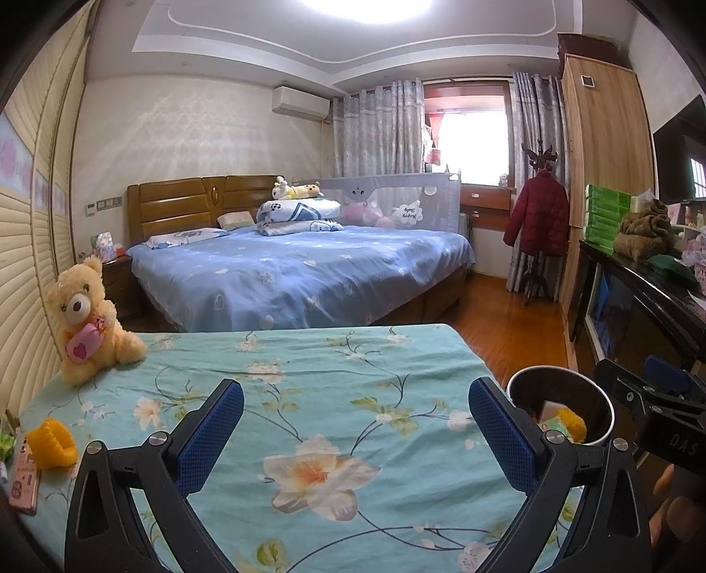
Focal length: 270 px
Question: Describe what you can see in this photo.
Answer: This is a bedroom with a large wooden bed, curtains by a bright window, and a dark red coat hanging on a stand. In front is a surface covered with floral fabric, with a teddy bear and a yellow item on its left side. A round bin stands to the right, near a dark cabinet with green boxes on top.

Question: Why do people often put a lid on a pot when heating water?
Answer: A lid keeps the heat in, so the water boils sooner.

Question: The spot at pixel (491,334) is further than the spot at pixel (500,380) by how much?
Answer: 1.4 ft

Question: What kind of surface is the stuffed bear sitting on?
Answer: It is sitting on a surface covered with light blue-green floral fabric.

Question: how far apart the table at pixel (309,366) and the spot at pixel (500,380)
Answer: 3.4 ft

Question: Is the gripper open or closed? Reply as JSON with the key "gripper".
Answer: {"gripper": "open"}

Question: how much behind the spot at pixel (260,410) is the table at pixel (309,366)
Answer: 0.3 ft

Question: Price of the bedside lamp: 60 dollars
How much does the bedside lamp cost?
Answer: 60 dollars

